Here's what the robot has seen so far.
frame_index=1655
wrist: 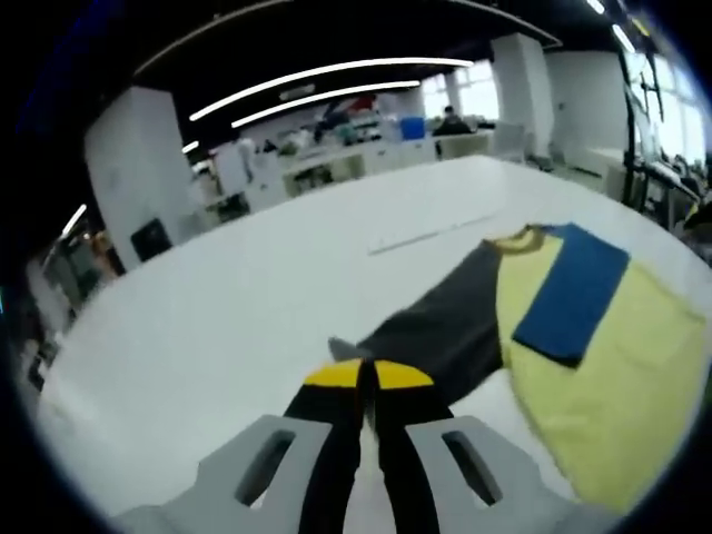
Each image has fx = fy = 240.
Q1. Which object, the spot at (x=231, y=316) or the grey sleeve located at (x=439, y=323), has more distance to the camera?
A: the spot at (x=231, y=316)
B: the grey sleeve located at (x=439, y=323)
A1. A

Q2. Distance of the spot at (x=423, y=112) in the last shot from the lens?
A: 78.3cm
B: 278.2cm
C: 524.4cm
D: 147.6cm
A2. C

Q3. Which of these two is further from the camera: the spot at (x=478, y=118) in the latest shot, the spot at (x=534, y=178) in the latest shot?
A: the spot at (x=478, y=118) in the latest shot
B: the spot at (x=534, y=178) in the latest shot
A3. A

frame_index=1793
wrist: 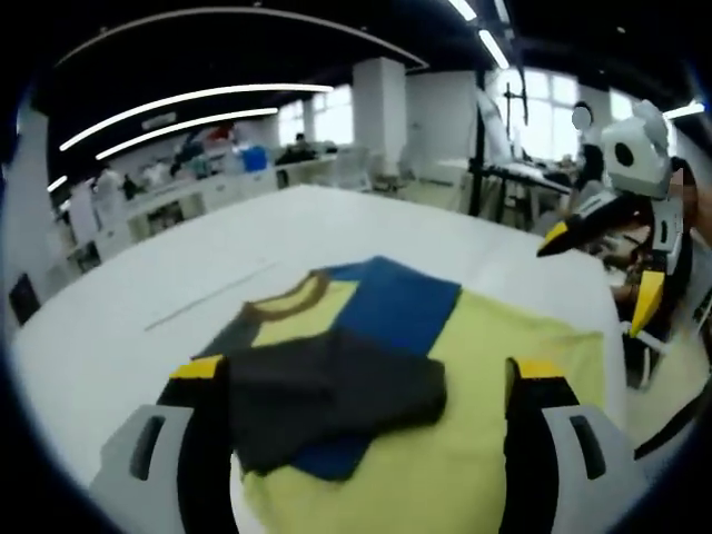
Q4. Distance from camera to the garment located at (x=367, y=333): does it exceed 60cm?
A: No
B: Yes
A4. A

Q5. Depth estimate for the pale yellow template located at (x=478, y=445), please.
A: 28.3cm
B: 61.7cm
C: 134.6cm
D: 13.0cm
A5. D

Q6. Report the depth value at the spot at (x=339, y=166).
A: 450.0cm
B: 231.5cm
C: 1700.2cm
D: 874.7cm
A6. B

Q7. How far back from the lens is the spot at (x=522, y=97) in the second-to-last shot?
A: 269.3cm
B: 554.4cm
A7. A

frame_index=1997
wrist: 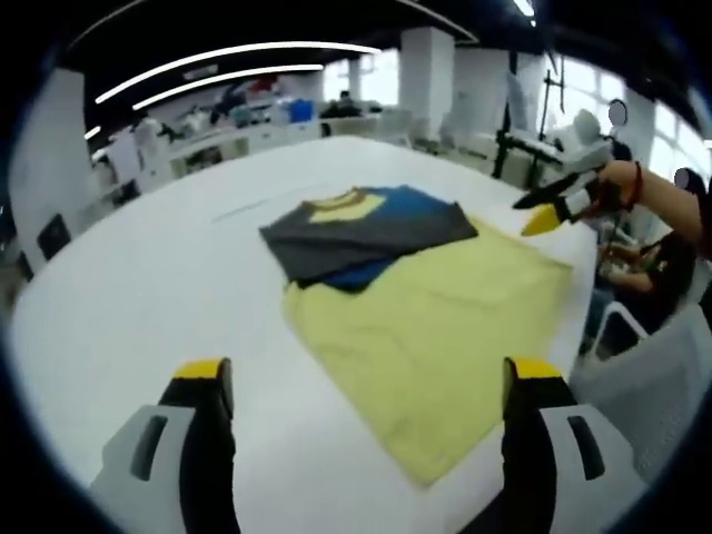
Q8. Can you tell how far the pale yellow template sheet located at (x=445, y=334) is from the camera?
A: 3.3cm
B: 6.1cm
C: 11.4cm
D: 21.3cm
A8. D

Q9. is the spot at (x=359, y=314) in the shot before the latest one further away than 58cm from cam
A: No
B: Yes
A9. A

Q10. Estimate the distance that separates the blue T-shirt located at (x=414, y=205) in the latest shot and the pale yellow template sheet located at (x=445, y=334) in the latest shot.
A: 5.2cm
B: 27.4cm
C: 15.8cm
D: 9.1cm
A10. B

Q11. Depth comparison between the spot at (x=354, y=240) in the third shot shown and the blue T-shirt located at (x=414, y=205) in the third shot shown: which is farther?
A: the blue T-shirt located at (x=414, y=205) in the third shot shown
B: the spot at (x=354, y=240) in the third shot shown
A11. A

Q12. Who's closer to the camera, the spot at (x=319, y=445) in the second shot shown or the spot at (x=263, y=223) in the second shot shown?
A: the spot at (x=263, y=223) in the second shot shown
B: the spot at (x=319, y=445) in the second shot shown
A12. B

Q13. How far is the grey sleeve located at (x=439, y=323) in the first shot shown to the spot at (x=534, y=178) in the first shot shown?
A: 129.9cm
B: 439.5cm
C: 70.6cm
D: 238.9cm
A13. C

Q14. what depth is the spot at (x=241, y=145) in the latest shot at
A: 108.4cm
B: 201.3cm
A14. B

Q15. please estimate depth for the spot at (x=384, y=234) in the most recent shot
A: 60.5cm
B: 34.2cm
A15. B

